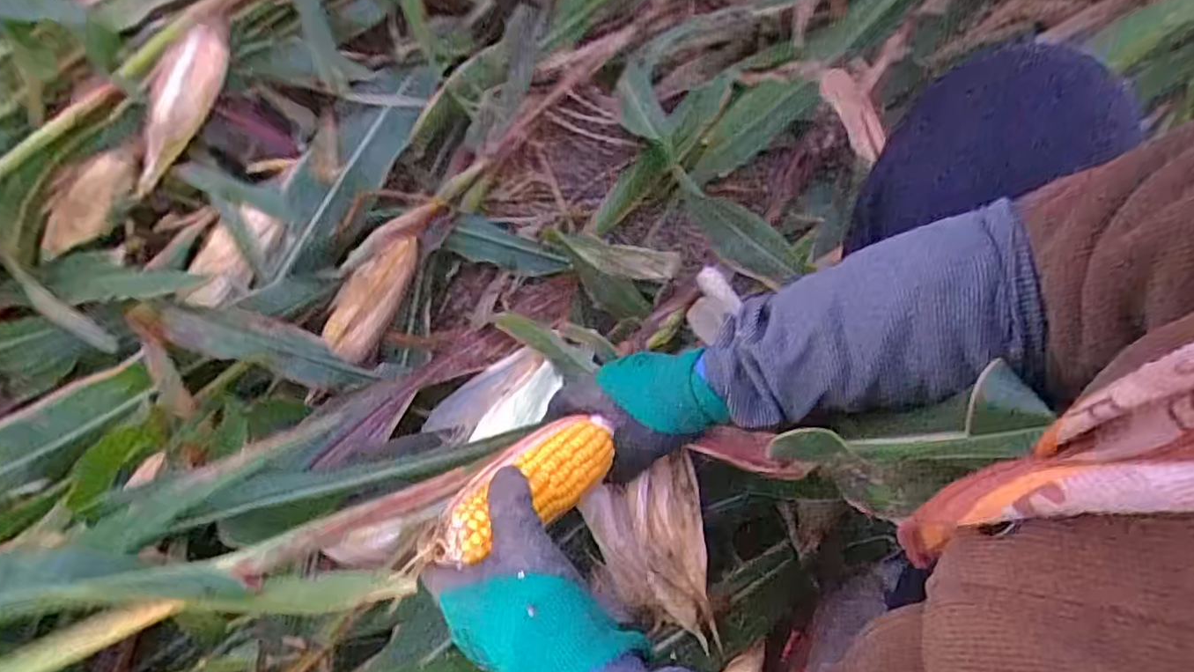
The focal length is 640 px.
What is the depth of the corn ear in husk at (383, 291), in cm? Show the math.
Endpoints: (433, 198), (353, 363)
Actual span ≈ 21.0 cm
Span in pixels = √((433 - 353)² + (363 - 198)²) = 183 px
Depth = focal length · actual span / span in pixels = 640 · 21.0 / 183 = 73.4 cm
